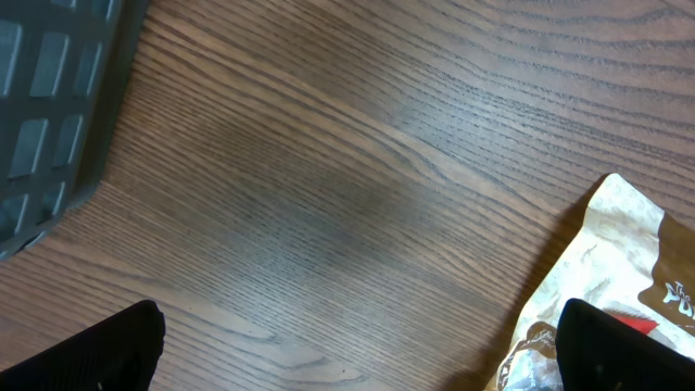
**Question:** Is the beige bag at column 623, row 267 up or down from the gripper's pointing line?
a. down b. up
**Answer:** a

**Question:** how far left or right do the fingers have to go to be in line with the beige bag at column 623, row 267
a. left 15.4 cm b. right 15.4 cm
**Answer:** b

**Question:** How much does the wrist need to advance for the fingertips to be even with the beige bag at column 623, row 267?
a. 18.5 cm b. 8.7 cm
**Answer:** b

